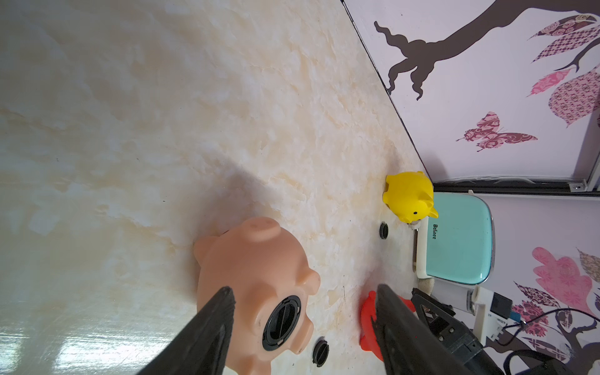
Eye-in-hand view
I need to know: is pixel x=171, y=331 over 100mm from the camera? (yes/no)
yes
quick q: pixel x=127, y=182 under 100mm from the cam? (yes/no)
no
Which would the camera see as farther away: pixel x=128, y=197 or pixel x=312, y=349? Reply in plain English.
Seen from the camera, of pixel x=128, y=197 and pixel x=312, y=349 the further one is pixel x=312, y=349.
